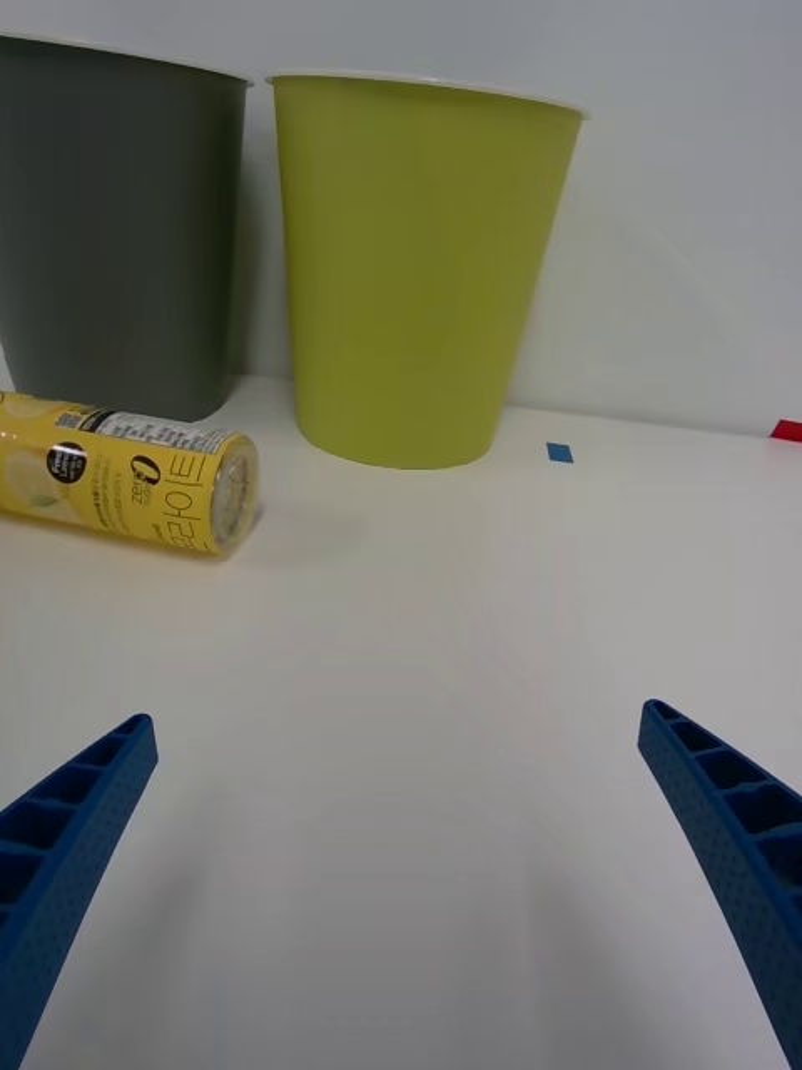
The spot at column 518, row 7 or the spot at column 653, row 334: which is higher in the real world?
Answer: the spot at column 518, row 7
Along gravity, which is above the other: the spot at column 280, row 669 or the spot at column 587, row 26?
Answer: the spot at column 587, row 26
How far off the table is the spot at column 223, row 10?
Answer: 27.1 cm
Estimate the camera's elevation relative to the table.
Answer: 19.4 cm
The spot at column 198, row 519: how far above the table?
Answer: 3.2 cm
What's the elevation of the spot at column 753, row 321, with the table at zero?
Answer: 10.2 cm
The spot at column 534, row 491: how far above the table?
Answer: 0.0 cm
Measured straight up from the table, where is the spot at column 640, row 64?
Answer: 27.0 cm
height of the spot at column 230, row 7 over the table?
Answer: 27.3 cm
